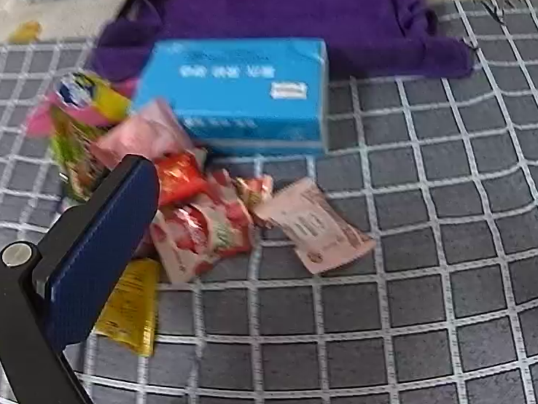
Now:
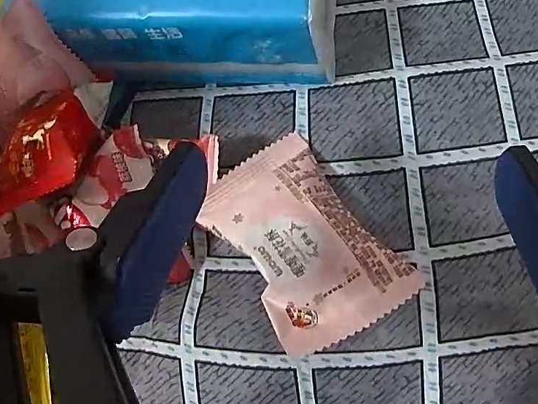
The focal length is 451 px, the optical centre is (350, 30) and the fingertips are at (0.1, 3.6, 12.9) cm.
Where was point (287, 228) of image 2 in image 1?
[308, 215]
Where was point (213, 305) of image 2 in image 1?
[267, 260]
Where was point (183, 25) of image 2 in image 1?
[256, 119]
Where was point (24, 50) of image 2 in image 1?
[156, 128]
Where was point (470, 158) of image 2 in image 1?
[399, 189]
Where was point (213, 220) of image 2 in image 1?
[270, 214]
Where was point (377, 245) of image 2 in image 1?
[352, 226]
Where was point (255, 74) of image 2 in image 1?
[286, 148]
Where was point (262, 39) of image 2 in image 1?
[296, 127]
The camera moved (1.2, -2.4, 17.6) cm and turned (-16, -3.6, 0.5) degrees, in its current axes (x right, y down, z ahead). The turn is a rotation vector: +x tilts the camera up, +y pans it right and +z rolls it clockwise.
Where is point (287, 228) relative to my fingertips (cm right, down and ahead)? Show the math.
Match in image 1: (308, 215)
Lens distortion: significant, but it mostly cancels in the depth
Without the rotation = (308, 215) rotated by (16, 3.6, -0.5) degrees = (340, 80)
Shift in y = 80 - 228 = -148 px
Pixels from centre = 80 - 30 = 50 px
Depth = (focal length * move down - pixels from centre * move ahead) / shift = (451 * (-2.4) - 50 * 17.6) / (-148) = (-1082.4 - 880) / (-148) = -1962.4 / (-148) = 13.3 cm
Right of the camera ~ -2.0 cm
Down from the camera ~ 6.3 cm
Offset = (right, down, depth) - fingertips = (-2.0, 6.3, 13.3) - (0.1, 3.6, 12.9) = (-2.1, 2.7, 0.4) cm
Between the fingers? no
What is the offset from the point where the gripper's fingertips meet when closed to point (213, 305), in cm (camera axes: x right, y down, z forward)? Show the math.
Match in image 1: (267, 260)
Lens distortion: significant, but it mostly cancels in the depth
Without the rotation = (267, 260) rotated by (16, 3.6, -0.5) degrees = (304, 117)
Shift in y = 117 - 305 = -188 px
Pixels from centre = 117 - 30 = 87 px
Depth = (focal length * move down - pixels from centre * move ahead) / shift = (451 * (-2.4) - 87 * 17.6) / (-188) = (-1082.4 - 1531.2) / (-188) = -2613.6 / (-188) = 13.9 cm
Right of the camera ~ -5.1 cm
Down from the camera ~ 10.2 cm
Offset = (right, down, depth) - fingertips = (-5.1, 10.2, 13.9) - (0.1, 3.6, 12.9) = (-5.2, 6.6, 1.0) cm
Between the fingers? no
